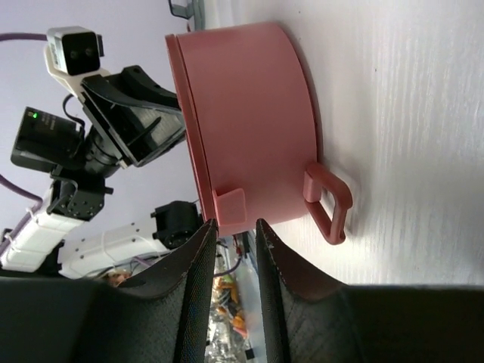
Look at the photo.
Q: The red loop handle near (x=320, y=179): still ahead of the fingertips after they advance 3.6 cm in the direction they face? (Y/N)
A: N
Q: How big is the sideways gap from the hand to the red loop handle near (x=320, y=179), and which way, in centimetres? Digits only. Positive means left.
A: -4.4
